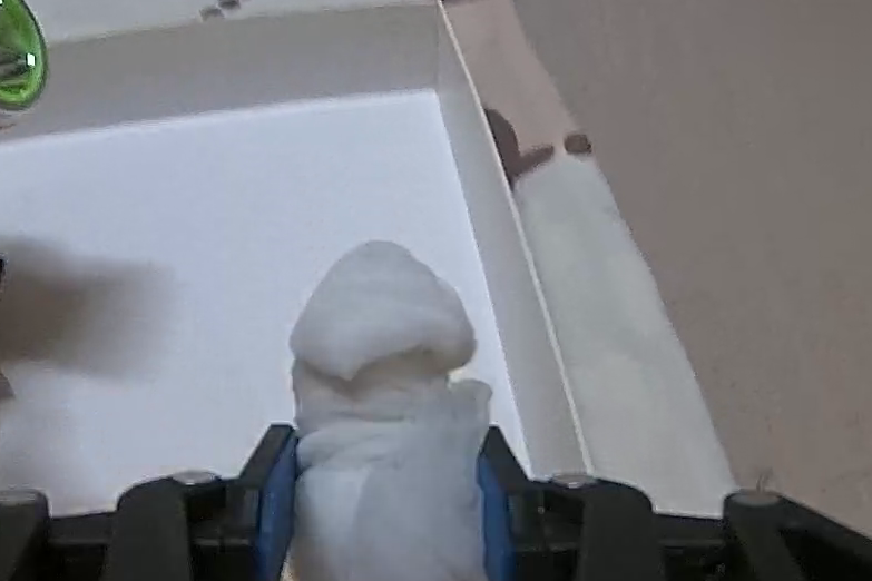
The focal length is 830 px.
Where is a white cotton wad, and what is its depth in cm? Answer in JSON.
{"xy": [388, 540], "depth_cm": 11.7}
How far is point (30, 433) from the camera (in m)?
0.27
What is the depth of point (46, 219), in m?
0.34
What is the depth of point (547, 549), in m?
0.09
